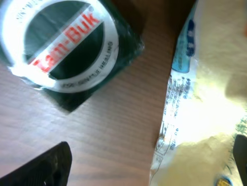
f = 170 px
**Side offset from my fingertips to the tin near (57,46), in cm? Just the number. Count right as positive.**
-4.9

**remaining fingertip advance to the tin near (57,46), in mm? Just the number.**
20

